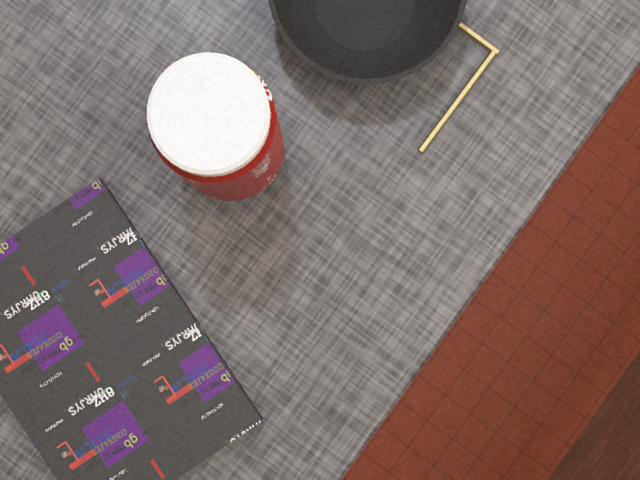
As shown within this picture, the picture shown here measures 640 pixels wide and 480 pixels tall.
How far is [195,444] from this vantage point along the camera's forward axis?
64.7 centimetres

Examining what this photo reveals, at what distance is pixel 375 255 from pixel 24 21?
0.833 ft

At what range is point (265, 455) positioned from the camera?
65.8 cm

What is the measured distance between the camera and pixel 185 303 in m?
0.659

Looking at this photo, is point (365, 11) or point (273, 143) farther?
point (365, 11)

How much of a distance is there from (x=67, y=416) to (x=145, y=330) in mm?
68

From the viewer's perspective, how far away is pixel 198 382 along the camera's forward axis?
649 mm

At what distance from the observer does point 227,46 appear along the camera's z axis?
66.8cm

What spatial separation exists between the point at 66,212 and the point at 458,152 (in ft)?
0.773

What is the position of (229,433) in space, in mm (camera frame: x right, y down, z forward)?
(-53, 113, 647)

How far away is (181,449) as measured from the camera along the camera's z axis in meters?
0.647

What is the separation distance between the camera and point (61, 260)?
0.651 metres

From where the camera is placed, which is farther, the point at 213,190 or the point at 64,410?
the point at 64,410

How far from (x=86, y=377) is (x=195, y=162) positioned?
190 mm

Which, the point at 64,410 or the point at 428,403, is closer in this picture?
the point at 64,410

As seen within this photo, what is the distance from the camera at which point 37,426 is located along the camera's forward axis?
25.49 inches

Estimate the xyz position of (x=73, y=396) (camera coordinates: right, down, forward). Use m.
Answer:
(-0.144, 0.092, 0.648)

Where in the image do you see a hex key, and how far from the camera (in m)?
[465,88], 0.663 m
